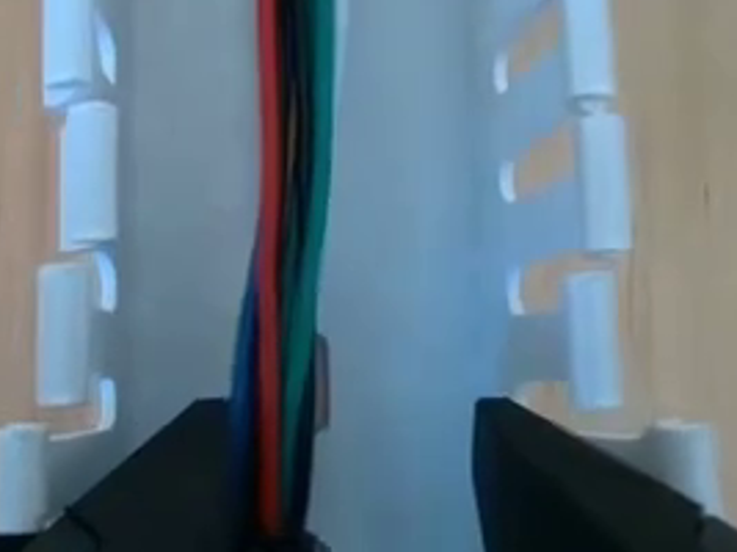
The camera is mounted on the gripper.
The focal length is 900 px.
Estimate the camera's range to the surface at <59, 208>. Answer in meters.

0.125

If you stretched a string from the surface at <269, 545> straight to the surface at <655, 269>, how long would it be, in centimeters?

7.0

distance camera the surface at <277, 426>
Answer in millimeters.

107

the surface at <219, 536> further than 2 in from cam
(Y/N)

Y.

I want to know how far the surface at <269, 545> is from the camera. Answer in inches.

4.1

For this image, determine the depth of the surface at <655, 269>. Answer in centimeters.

13.7

